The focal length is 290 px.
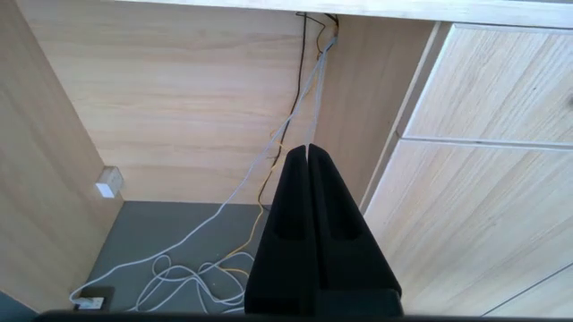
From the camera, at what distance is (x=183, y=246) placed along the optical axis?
1.090 m

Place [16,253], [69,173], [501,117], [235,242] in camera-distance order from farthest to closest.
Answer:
1. [235,242]
2. [69,173]
3. [16,253]
4. [501,117]

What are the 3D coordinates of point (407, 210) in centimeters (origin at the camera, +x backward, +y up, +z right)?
(-46.5, -6.5, 20.0)

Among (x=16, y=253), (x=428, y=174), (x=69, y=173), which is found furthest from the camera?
(x=69, y=173)

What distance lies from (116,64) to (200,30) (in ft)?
0.847

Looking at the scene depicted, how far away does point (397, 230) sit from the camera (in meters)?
0.503

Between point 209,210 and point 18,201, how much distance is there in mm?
567

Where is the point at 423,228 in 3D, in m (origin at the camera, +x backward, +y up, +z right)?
(-0.499, -0.100, 0.243)

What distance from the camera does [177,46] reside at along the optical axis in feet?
2.467

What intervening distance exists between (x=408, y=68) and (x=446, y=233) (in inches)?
13.26

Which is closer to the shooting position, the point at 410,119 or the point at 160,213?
the point at 410,119

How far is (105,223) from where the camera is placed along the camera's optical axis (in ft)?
3.569

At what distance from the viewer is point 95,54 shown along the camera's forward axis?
775mm

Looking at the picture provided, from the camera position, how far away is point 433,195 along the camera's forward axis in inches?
17.30

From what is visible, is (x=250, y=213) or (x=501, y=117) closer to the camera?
(x=501, y=117)

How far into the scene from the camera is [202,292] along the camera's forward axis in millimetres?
1000

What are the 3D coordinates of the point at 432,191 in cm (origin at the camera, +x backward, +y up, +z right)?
(-43.2, -3.3, 22.3)

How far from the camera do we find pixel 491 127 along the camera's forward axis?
13.30 inches

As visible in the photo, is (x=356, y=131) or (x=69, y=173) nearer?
(x=356, y=131)

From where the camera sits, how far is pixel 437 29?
0.261m

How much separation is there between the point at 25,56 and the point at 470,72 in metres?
0.932

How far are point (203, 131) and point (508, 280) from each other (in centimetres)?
89.1

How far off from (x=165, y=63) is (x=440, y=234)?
2.479 feet
